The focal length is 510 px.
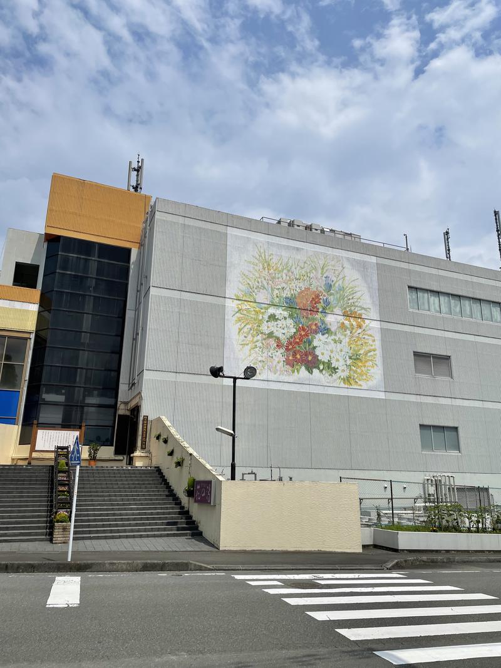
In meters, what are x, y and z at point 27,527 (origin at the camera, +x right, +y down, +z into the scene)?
(-6.87, 5.96, 15.85)

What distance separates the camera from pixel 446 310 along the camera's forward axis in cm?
3594

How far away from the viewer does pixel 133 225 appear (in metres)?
33.7

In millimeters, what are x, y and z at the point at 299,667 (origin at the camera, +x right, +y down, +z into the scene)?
(501, 3403, 5250)

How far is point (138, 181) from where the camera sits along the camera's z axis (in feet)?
137

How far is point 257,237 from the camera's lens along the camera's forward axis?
103 feet

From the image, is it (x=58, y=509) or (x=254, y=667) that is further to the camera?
(x=58, y=509)

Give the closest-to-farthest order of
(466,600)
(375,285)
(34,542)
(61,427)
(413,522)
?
(466,600)
(34,542)
(413,522)
(61,427)
(375,285)

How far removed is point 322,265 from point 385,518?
16282 millimetres

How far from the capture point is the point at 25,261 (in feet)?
108

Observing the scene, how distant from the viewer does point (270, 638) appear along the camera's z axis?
6156 mm

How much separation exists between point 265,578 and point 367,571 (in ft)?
10.9

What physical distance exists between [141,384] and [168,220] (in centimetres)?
950

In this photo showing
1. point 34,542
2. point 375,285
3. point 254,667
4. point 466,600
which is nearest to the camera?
point 254,667

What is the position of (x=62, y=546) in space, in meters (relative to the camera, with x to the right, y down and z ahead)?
(-5.25, 5.95, 14.42)

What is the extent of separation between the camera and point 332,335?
31.6m

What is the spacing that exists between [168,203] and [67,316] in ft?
29.4

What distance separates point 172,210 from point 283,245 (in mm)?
7095

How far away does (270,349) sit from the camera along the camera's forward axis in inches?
1172

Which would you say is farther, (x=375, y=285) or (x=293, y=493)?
(x=375, y=285)

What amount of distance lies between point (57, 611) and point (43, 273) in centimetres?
2755

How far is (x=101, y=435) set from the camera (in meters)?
29.5

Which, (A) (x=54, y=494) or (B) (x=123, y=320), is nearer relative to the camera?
(A) (x=54, y=494)
